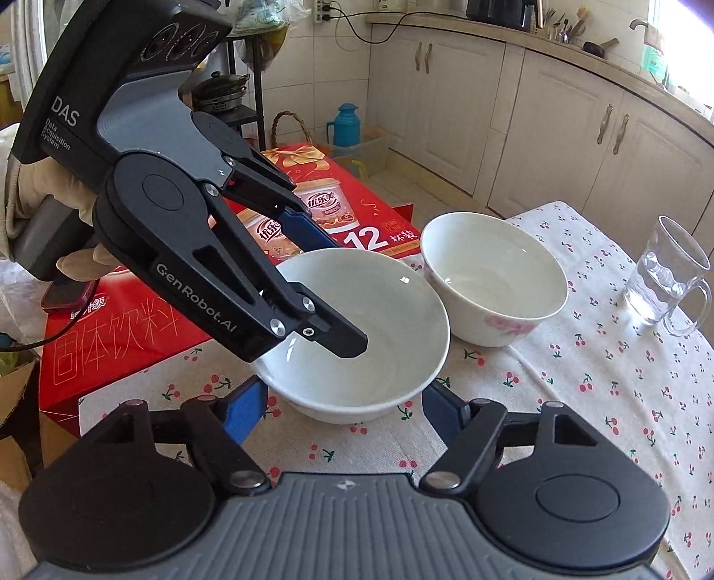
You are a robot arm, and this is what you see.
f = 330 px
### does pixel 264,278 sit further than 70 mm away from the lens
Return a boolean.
True

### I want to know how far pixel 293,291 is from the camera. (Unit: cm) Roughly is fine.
Roughly 13 cm

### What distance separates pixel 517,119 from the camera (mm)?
Roughly 923 mm

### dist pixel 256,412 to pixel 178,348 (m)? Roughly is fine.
Roughly 0.16 m

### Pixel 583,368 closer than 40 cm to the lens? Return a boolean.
True

